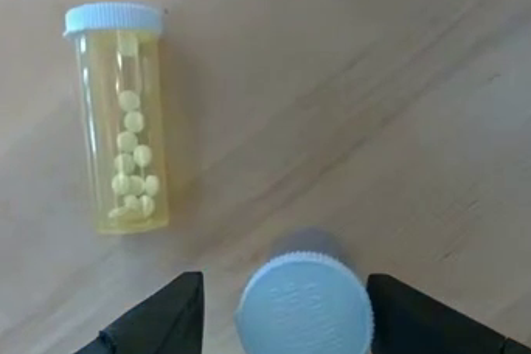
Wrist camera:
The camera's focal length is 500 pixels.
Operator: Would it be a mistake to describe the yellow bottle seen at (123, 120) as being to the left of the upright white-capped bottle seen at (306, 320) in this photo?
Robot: No
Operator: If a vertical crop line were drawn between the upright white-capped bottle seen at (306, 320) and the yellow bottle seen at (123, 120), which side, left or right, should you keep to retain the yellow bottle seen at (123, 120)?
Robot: Left
